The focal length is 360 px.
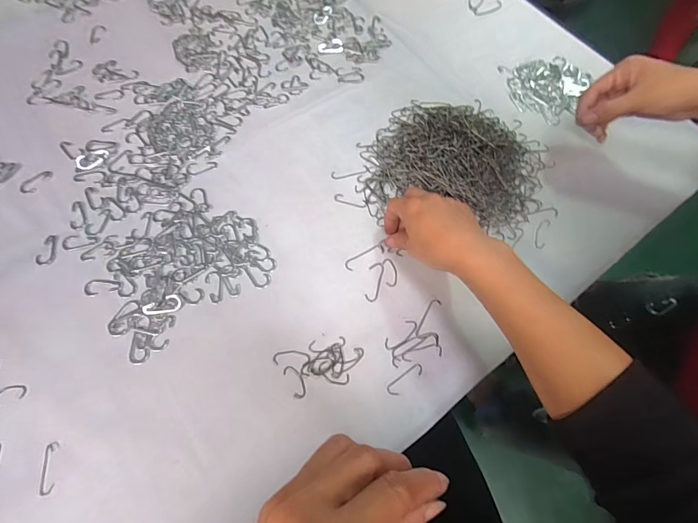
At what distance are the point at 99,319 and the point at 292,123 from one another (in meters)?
0.32

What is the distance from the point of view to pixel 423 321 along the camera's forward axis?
0.38 metres

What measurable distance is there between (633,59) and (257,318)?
482 mm

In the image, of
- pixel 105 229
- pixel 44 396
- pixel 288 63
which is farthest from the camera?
pixel 288 63

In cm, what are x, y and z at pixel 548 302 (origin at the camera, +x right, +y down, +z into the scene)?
(14.9, 3.1, 27.3)

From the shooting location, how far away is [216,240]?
407mm

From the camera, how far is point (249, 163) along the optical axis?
450 millimetres

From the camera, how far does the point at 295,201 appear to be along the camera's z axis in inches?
16.95

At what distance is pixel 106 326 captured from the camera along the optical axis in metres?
0.36

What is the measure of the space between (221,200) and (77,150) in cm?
19.4

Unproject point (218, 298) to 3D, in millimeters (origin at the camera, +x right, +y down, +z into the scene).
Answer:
(-137, 39, 383)

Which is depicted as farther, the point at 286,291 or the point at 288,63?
the point at 288,63

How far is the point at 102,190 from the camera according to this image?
0.43 m

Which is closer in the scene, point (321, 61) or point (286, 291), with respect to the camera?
point (286, 291)

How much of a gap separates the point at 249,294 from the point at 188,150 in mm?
205

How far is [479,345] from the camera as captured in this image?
36.6 centimetres

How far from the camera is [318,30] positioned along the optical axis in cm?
54.2

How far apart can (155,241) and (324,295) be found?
0.644ft

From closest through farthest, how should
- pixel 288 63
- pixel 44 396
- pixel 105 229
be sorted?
pixel 44 396 → pixel 105 229 → pixel 288 63

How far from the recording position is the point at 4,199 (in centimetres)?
41.7

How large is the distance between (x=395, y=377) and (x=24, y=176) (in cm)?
48.6

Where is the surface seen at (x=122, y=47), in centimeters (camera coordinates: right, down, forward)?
(-32.3, -30.5, 52.0)

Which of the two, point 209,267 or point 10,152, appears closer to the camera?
point 209,267
